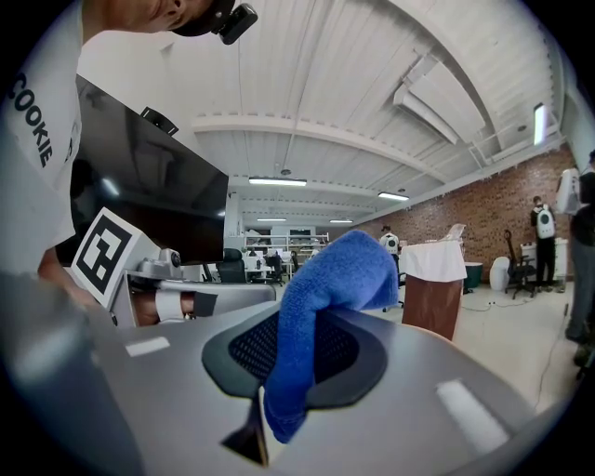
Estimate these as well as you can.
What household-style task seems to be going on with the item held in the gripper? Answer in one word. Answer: Wiping
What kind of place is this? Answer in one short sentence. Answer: It is a large indoor office or workshop space with a white ceiling.
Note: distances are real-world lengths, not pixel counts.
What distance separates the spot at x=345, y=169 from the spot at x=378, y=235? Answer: Approximately 337 cm.
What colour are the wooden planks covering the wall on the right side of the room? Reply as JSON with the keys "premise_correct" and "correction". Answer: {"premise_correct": false, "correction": "The wall on the right is brick, not wooden planks, and it is reddish-brown."}
